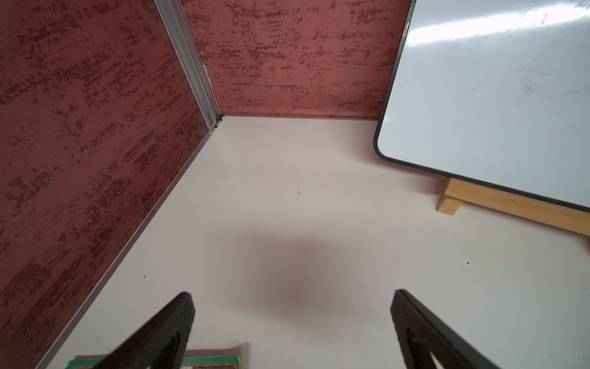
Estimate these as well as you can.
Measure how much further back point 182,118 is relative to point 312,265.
Roughly 0.204 m.
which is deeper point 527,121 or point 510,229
Point 510,229.
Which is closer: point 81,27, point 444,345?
Point 444,345.
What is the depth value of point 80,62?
Roughly 0.273 m.
